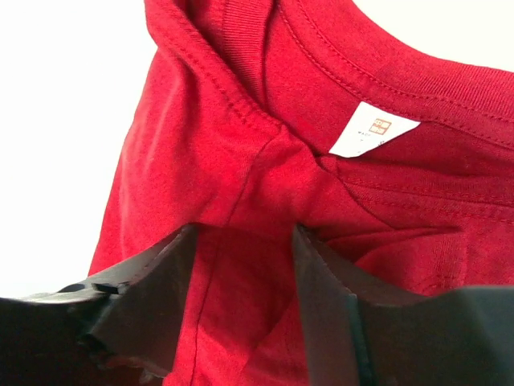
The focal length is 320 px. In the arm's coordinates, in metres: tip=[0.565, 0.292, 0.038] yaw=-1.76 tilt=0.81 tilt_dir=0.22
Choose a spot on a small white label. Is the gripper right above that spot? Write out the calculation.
Small white label: at (372, 126)
Spot straight below the gripper: (245, 232)
Error right in the picture ~ 0.054 m
Error up in the picture ~ 0.049 m
Picture right, in the arm's axes = (cos(yaw), sin(yaw)) = (cos(-1.76), sin(-1.76)) = (-0.188, -0.982)
Picture up, in the arm's axes = (-sin(yaw), cos(yaw)) = (0.982, -0.188)
Move = error right * picture right + error up * picture up = 0.054 * (-0.188, -0.982) + 0.049 * (0.982, -0.188) = (0.038, -0.062) m
Goal = tip + move = (0.565, 0.292) + (0.038, -0.062) = (0.603, 0.230) m
Distance to move = sqrt(0.038**2 + (-0.062)**2) = 0.073 m
Lined up (within 0.02 m)? 0.073 >= 0.02, so no
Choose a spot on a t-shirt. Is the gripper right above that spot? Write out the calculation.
T-shirt: at (258, 84)
Spot straight below the gripper: (245, 232)
Error right in the picture ~ 0.007 m
Error up in the picture ~ 0.066 m
Picture right, in the arm's axes = (cos(yaw), sin(yaw)) = (cos(-1.76), sin(-1.76)) = (-0.188, -0.982)
Picture up, in the arm's axes = (-sin(yaw), cos(yaw)) = (0.982, -0.188)
Move = error right * picture right + error up * picture up = 0.007 * (-0.188, -0.982) + 0.066 * (0.982, -0.188) = (0.063, -0.019) m
Goal = tip + move = (0.565, 0.292) + (0.063, -0.019) = (0.628, 0.273) m
Distance to move = sqrt(0.063**2 + (-0.019)**2) = 0.066 m
Lined up (within 0.02 m)? 0.066 >= 0.02, so no
